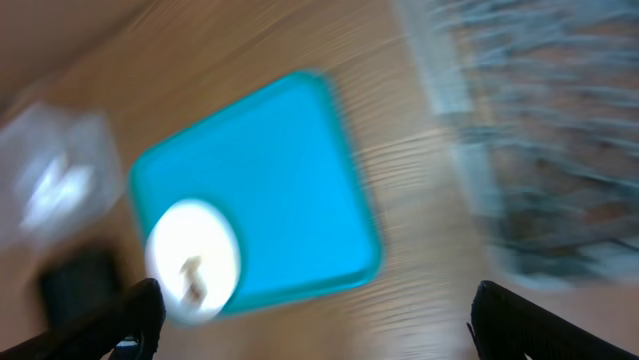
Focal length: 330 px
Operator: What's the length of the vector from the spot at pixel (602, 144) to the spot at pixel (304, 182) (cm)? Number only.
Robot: 33.9
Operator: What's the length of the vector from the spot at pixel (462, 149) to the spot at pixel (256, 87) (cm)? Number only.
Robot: 30.5
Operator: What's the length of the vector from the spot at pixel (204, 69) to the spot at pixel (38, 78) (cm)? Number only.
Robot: 44.4
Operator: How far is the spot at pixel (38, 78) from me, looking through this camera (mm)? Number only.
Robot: 690
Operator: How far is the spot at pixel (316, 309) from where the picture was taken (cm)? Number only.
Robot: 47.2
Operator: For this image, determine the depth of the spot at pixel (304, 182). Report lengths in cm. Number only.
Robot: 46.6
